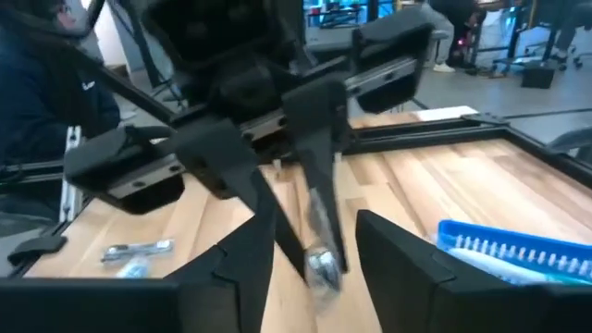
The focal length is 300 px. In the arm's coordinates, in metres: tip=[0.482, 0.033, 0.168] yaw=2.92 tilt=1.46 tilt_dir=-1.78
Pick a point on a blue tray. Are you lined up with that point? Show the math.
Blue tray: at (549, 255)
Spot straight below the gripper: (323, 238)
Error right in the picture ≈ 0.197 m
Error up in the picture ≈ 0.102 m (measured parallel to the ground, though from here the point appears below the landing spot)
Picture right, in the arm's axes = (cos(yaw), sin(yaw)) = (cos(2.92), sin(2.92)) = (-0.976, 0.220)
Picture up, in the arm's axes = (-sin(yaw), cos(yaw)) = (-0.220, -0.976)
Move = error right × picture right + error up × picture up = 0.197 × (-0.976, 0.220) + 0.102 × (-0.220, -0.976) = (-0.215, -0.056) m
Goal = tip + move = (0.482, 0.033) + (-0.215, -0.056) = (0.267, -0.023) m
Distance to move = √((-0.215)² + (-0.056)²) = 0.222 m
Lined up (within 0.02 m)? 0.222 ≥ 0.02, so no
